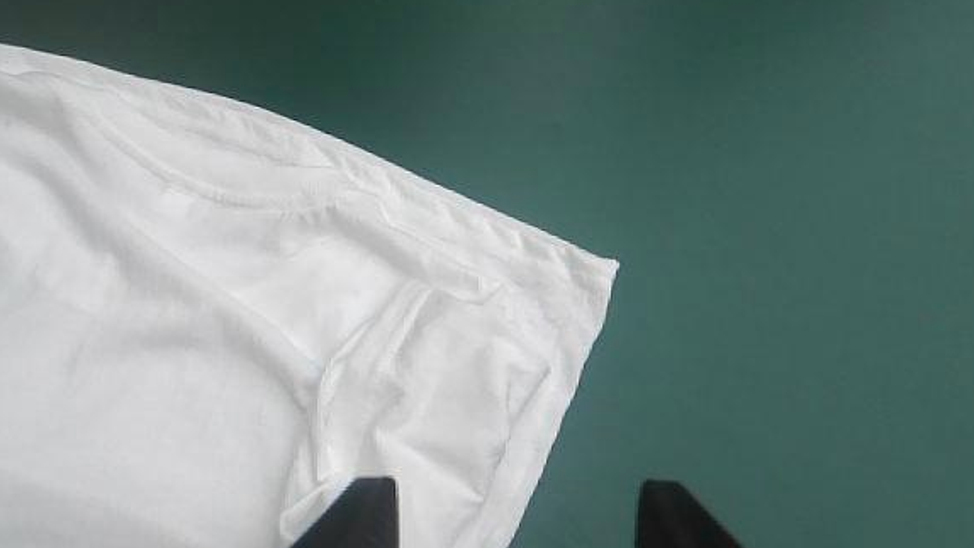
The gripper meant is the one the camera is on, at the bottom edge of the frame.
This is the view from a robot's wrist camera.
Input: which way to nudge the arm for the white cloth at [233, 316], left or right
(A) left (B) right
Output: (A)
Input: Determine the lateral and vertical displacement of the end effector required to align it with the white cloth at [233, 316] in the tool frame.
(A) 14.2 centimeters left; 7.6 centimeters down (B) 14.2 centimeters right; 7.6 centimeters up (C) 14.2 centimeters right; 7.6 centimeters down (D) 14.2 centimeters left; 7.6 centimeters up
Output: (A)
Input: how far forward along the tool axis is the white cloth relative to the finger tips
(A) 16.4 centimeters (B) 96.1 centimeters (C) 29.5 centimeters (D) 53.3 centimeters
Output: (C)
